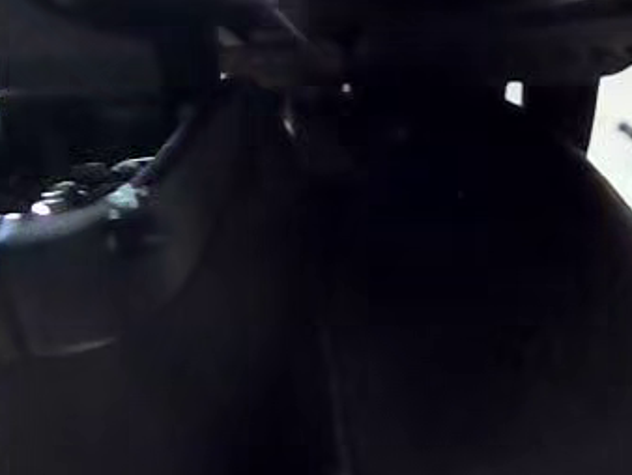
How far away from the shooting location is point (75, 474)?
0.068 m

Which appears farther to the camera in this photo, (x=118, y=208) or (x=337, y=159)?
(x=337, y=159)

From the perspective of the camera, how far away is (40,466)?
0.068 metres

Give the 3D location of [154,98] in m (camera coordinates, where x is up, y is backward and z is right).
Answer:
(0.017, -0.068, -0.019)

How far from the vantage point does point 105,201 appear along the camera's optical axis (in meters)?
0.056

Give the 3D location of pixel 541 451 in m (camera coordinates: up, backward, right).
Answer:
(-0.026, -0.068, 0.027)

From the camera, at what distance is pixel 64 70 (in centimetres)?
6.8

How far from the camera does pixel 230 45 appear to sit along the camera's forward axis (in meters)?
0.068

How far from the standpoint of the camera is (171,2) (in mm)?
63

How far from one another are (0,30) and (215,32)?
2.4 cm

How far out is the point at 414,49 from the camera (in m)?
0.067

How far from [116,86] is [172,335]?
0.097 feet

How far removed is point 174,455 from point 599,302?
0.056m

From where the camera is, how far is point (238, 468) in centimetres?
7.1

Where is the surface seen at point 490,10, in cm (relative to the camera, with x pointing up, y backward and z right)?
(2.6, -6.1, 2.0)

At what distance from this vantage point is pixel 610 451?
0.068 metres

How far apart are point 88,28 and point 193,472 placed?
5.2 centimetres

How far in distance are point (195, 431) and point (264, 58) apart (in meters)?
0.044

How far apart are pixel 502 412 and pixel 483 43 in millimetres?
46
